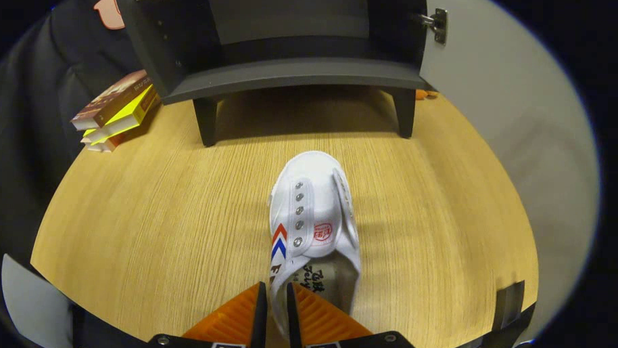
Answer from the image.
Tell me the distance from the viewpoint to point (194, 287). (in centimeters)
18.0 centimetres

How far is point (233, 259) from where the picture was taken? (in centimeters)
20.2 centimetres

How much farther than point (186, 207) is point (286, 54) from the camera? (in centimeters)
4.2 centimetres

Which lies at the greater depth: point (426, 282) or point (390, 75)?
point (390, 75)

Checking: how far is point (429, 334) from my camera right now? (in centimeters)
14.3 centimetres

